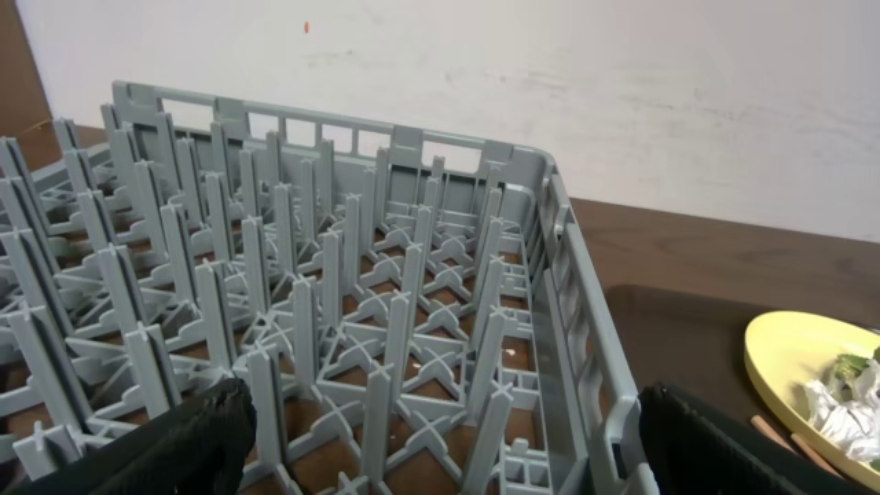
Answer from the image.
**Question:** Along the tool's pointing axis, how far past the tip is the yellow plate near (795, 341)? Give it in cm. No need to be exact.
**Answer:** 24 cm

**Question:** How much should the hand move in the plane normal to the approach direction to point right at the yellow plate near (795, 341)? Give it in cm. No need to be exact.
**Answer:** right by 31 cm and down by 17 cm

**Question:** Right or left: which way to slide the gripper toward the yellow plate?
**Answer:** right

